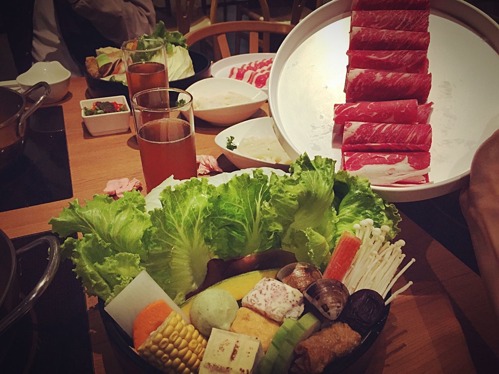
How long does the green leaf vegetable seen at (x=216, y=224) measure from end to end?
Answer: 28.3cm
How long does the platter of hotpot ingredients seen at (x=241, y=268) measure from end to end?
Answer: 28.1cm
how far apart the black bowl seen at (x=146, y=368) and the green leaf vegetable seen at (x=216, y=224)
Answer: 13.3cm
